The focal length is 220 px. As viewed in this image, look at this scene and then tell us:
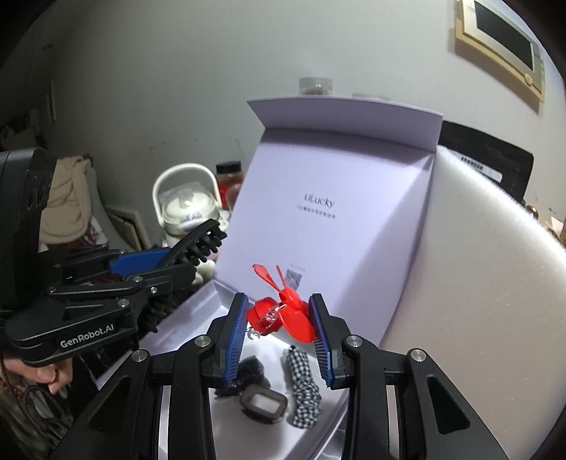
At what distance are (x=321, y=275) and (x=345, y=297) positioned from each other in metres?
0.03

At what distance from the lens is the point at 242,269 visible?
26.3 centimetres

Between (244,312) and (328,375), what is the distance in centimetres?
5.4

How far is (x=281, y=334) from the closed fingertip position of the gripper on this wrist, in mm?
147

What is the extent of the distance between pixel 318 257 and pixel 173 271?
0.14m

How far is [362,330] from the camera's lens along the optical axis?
0.626ft

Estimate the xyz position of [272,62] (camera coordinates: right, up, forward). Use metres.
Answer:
(-0.013, 0.353, 0.322)

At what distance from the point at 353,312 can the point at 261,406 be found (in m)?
0.13

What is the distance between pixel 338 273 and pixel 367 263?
30 mm

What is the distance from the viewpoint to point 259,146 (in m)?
0.28

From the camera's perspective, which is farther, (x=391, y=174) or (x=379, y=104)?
(x=391, y=174)

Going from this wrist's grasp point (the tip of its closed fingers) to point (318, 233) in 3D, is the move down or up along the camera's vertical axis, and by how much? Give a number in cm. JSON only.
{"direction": "up", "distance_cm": 4.5}

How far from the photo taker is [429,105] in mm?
255

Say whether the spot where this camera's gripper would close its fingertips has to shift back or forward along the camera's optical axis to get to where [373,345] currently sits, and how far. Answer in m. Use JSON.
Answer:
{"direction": "back", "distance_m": 0.056}

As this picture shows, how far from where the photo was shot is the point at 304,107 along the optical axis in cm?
20.8

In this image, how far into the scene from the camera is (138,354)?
2.49 inches

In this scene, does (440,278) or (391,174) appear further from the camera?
(391,174)

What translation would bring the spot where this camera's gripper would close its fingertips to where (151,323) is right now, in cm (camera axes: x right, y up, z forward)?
(-9.6, -2.4, 0.5)

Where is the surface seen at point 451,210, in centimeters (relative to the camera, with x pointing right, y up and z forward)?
(11.4, 2.0, 11.0)

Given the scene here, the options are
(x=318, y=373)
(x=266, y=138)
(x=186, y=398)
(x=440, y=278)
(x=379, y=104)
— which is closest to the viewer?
(x=186, y=398)

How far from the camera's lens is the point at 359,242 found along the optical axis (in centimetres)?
20.3

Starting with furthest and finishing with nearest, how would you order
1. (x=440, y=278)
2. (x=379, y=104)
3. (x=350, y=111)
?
(x=350, y=111) > (x=379, y=104) > (x=440, y=278)

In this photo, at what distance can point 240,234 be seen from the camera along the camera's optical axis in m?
0.27

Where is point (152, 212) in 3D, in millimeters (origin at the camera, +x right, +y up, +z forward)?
(-499, 115, 754)

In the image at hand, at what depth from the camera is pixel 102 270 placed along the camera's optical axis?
0.427ft

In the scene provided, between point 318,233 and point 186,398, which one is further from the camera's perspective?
point 318,233

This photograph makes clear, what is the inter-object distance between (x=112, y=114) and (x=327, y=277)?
95.7 centimetres
